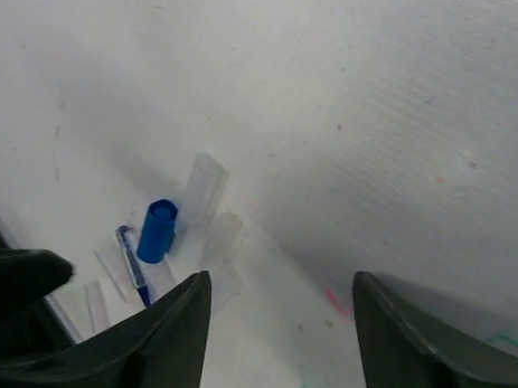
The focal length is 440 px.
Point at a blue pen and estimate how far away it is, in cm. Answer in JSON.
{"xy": [140, 292], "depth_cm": 25.3}
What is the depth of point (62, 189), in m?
0.303
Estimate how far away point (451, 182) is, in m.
0.125
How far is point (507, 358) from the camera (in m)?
0.078
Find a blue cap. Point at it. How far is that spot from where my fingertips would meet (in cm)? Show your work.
Where the fingertips would meet: at (281, 263), depth ≈ 14.9 cm
Blue cap: at (158, 228), depth ≈ 21.1 cm
Forward = object depth − fingertip depth = 21.1 − 14.9 = 6.2 cm
Right of the fingertips ≈ -6.0 cm
Down from the fingertips ≈ -0.9 cm
Distance = √(forward² + right² + down²) = √(6.2² + (-6.0)² + (-0.9)²) = 8.7 cm
